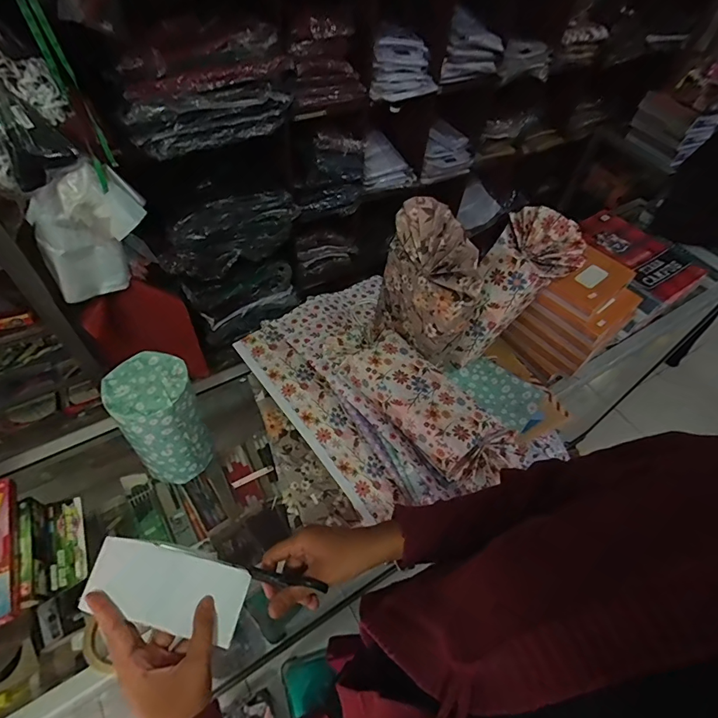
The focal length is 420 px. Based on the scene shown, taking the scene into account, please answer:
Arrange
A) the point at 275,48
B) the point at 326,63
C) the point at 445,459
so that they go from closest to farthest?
the point at 445,459 < the point at 275,48 < the point at 326,63

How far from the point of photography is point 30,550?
58.0 cm

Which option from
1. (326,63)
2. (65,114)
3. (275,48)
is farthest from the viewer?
(326,63)

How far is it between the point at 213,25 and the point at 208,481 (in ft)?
3.480

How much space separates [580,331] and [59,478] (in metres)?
1.682

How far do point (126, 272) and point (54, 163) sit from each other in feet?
1.077

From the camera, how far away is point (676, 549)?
7.65 inches

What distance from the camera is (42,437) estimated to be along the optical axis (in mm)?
1463

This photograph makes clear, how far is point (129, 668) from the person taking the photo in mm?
326

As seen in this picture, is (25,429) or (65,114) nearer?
(65,114)

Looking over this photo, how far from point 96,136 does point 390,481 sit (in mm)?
850

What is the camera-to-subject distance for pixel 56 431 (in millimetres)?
1475

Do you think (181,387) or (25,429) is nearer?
(181,387)

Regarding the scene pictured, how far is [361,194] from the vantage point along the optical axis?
139.3cm

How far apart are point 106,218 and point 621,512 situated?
41.96 inches

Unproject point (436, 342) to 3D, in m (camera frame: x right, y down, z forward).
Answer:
(0.134, -0.029, 0.726)

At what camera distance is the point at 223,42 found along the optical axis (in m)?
0.880

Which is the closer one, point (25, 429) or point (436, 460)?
point (436, 460)

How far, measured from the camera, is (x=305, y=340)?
828mm

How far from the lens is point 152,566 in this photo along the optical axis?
15.06 inches

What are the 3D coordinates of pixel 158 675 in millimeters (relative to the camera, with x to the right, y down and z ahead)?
(-156, 246, 329)

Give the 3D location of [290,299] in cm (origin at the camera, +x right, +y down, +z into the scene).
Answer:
(-24.7, -21.8, 153.9)

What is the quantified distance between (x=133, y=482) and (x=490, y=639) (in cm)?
87.0
